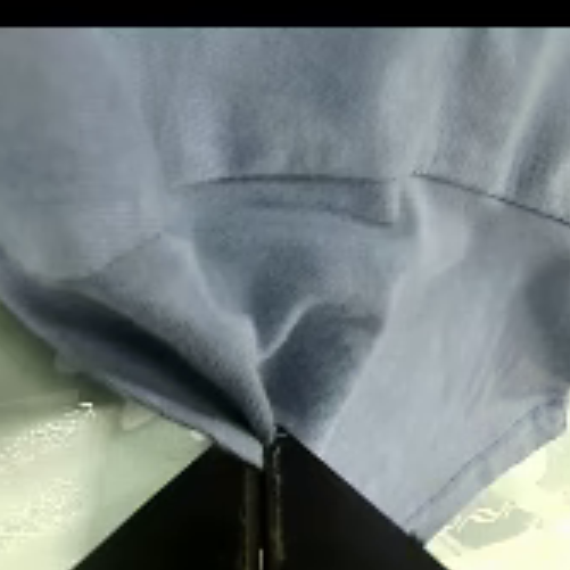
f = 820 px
**So is pixel (76, 472) further from the camera than 3 inches, would you say?**
Yes

**From where this photo was taken, how far away is pixel (138, 421)? A rough figure will do.**
Pixel (138, 421) sits about 7 inches away.

**If I drew a straight line from pixel (49, 558) to pixel (76, 472), how long would it be? A rough figure will do.**
Around 1 inch.

